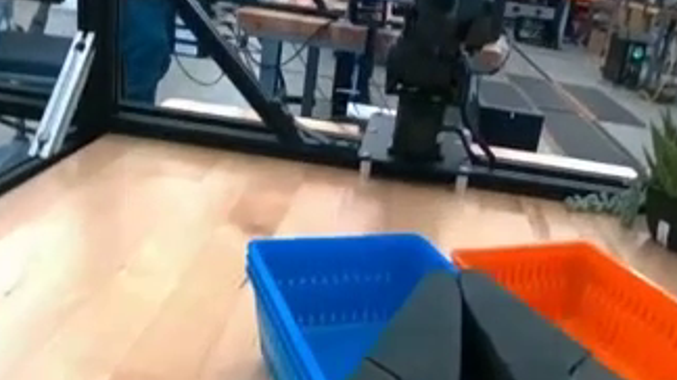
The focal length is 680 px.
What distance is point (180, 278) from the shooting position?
493 millimetres

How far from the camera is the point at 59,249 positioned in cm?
51.8

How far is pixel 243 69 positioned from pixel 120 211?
0.235m

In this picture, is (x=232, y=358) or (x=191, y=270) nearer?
(x=232, y=358)

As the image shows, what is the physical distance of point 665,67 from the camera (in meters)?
5.071

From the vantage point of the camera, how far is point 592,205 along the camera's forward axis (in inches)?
28.68

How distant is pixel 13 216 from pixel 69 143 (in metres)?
0.183

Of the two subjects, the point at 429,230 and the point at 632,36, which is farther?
the point at 632,36

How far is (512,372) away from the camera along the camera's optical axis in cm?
7.1

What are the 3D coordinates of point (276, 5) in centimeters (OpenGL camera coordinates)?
(-19.0, 58.8, -216.9)

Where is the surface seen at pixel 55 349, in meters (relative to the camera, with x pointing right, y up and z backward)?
(-0.162, -0.092, -0.401)

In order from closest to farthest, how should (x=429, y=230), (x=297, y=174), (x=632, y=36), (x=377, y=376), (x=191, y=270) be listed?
(x=377, y=376)
(x=191, y=270)
(x=429, y=230)
(x=297, y=174)
(x=632, y=36)

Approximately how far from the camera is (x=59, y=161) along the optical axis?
0.686 meters

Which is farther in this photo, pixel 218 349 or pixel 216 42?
pixel 216 42

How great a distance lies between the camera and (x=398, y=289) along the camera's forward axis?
445mm

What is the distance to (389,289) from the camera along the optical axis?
44.3 centimetres

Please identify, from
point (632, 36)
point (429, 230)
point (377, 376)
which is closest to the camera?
point (377, 376)

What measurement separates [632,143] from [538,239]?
4.155m

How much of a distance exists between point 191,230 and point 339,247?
0.647 feet

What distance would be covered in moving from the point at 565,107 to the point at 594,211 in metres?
4.298

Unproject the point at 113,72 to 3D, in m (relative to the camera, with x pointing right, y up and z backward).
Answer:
(-0.248, 0.131, -0.771)

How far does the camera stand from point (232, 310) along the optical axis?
460mm

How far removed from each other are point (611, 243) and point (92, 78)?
0.580 metres
